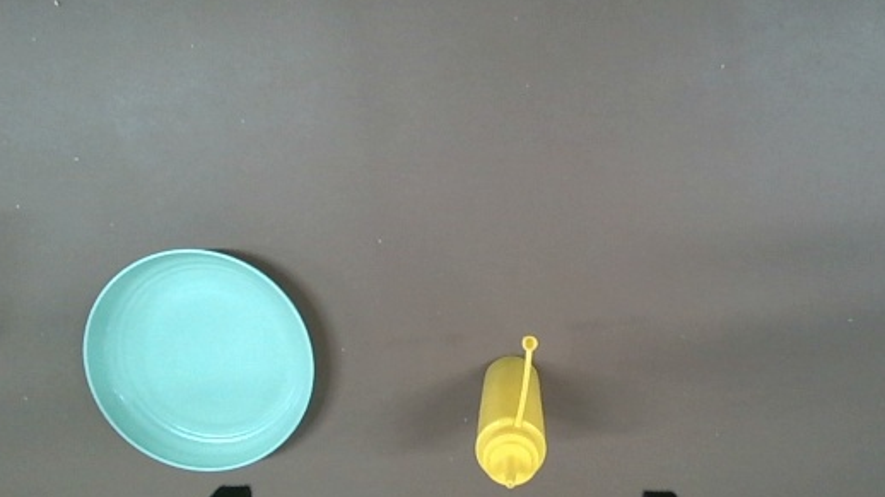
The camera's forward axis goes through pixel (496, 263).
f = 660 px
**Question:** x, y, z in m of the yellow squeeze bottle relative to the camera (x right, y down, z forward)?
**Answer:** (0.011, 0.103, 0.429)

